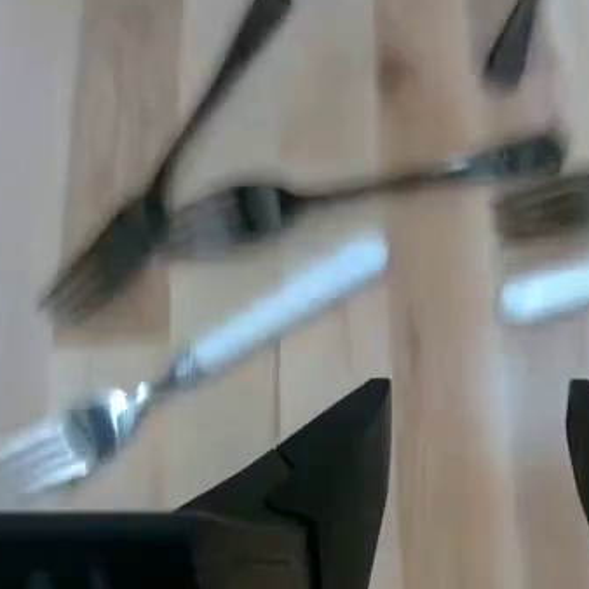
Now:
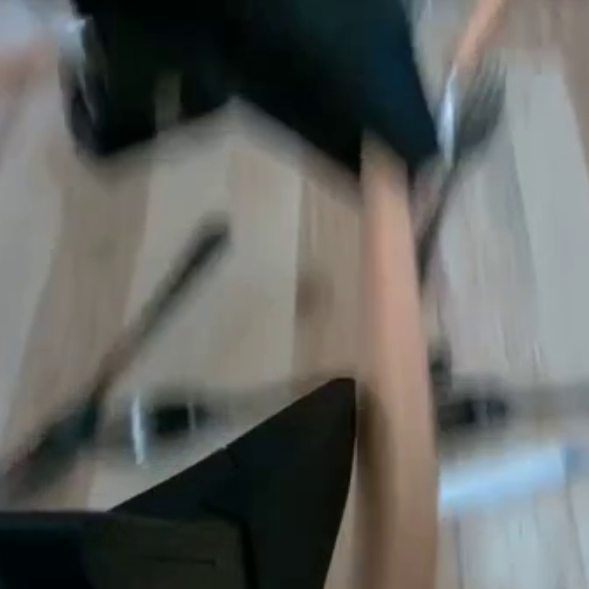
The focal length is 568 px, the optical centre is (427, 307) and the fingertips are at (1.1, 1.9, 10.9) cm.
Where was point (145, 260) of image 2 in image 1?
[192, 22]
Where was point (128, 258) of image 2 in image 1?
[173, 29]
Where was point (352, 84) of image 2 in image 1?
out of view
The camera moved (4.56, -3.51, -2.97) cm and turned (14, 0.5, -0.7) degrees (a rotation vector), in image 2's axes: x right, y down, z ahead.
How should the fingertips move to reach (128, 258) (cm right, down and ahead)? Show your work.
Same point in image 1: (173, 29)
Lens distortion: small
Without the rotation = (173, 29) rotated by (-14, -0.5, 0.7) degrees = (191, 182)
Parallax in y = 182 - 258 = -76 px
Pixels from centre = 182 - 307 = -125 px
Depth = (focal length * move down - pixels from centre * move ahead) / parallax = (568 * (-3.51) - (-125) * (-2.97)) / (-76) = (-1993.68 - 371.25) / (-76) = -2364.93 / (-76) = 31.1 cm
Right of the camera ≈ -16.6 cm
Down from the camera ≈ -2.7 cm
Offset = (right, down, depth) - fingertips = (-16.6, -2.7, 31.1) - (1.1, 1.9, 10.9) = (-17.7, -4.6, 20.2) cm
Between the fingers? no
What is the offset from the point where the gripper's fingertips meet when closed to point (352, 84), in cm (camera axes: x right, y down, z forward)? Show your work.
Same point in image 1: out of view, so can't triangulate
Depth ≈ 11.7 cm
Right of the camera = (x - centre x) * depth / focal length = (352 - 427) * 11.7 / 568 = -1.5 cm
Down from the camera = (y - centre y) * depth / focal length = (84 - 307) * 11.7 / 568 = -4.6 cm
Offset = (right, down, depth) - fingertips = (-1.5, -4.6, 11.7) - (1.1, 1.9, 10.9) = (-2.6, -6.5, 0.8) cm
Between the fingers? no
